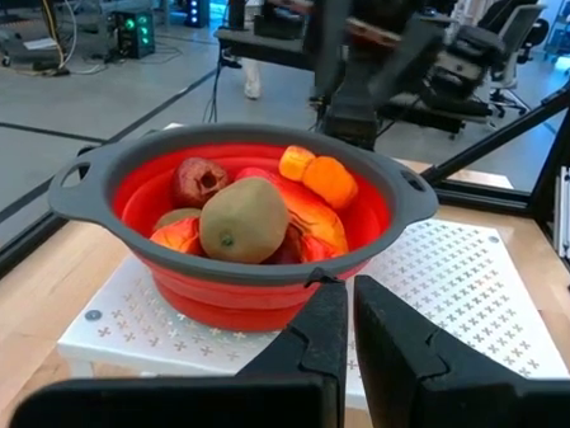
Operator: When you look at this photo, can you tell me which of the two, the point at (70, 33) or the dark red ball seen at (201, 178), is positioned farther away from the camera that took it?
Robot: It would be the point at (70, 33).
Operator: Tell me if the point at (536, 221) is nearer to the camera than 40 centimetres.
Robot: no
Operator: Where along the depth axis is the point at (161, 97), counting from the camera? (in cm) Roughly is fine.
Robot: It's roughly 361 centimetres from the lens.
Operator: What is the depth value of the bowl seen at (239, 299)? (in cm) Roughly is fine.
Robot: Estimated at 22 centimetres.
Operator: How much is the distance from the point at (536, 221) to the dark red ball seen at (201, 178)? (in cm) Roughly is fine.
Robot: My estimate is 65 centimetres.
